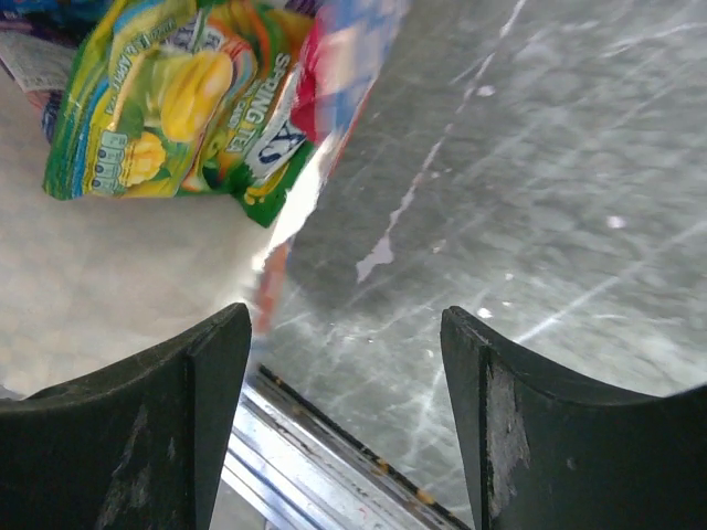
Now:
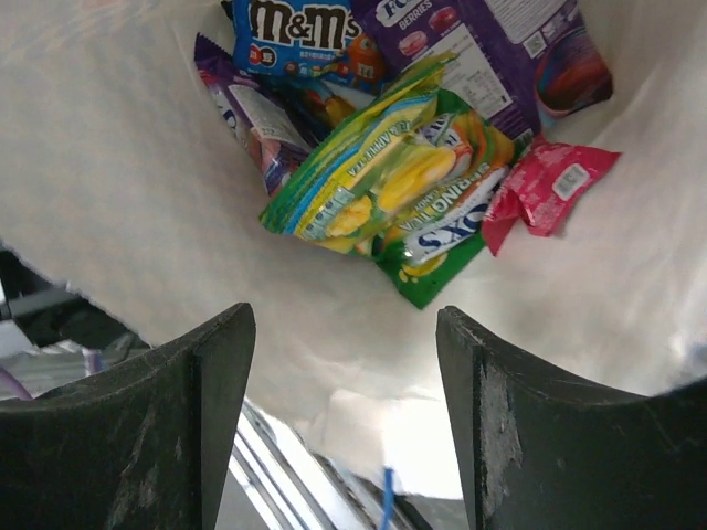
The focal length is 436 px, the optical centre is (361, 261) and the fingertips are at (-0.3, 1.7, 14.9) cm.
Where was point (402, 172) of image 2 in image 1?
[173, 94]
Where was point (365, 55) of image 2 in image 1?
out of view
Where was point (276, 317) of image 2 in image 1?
[119, 291]
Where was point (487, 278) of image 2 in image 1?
[324, 171]
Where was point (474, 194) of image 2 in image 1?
[287, 93]
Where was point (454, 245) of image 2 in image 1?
[294, 152]
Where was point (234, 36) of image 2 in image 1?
out of view
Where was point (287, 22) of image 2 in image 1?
out of view
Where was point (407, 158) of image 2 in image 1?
[164, 77]
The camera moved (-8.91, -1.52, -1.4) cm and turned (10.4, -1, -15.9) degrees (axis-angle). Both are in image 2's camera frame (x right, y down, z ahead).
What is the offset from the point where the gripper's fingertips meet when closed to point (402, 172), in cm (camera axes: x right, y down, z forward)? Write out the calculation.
In image 1: (173, 94)
Lens distortion: small
With the camera's turn undone = (173, 94) rotated by (-10.4, 1, 15.9) degrees = (231, 139)
Shift in x = 231 - 402 = -171 px
Pixels from centre = 231 - 361 = -130 px
Depth = (focal length · move right - pixels from centre · move ahead) / shift = (436 · (-8.91) - (-130) · (-1.4)) / (-171) = (-3884.76 - 182) / (-171) = -4066.76 / (-171) = 23.8 cm
Right of the camera = (x - centre x) · depth / focal length = (402 - 361) · 23.8 / 436 = 2.2 cm
Down from the camera = (y - centre y) · depth / focal length = (172 - 261) · 23.8 / 436 = -4.9 cm
From the fingertips = (right, down, depth) - fingertips = (2.2, -4.9, 23.8) - (-0.3, 1.7, 14.9) = (2.5, -6.6, 8.9) cm
Would the fingertips close on that exact spot? no
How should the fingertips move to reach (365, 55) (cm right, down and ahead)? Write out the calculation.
In image 1: out of view, so can't triangulate
Depth by eye ≈ 27.9 cm
Right of the camera = (x - centre x) · depth / focal length = (365 - 361) · 27.9 / 436 = 0.3 cm
Down from the camera = (y - centre y) · depth / focal length = (55 - 261) · 27.9 / 436 = -13.2 cm
From the fingertips = (right, down, depth) - fingertips = (0.3, -13.2, 27.9) - (-0.3, 1.7, 14.9) = (0.6, -14.9, 13.0) cm
Would the fingertips close on that exact spot? no
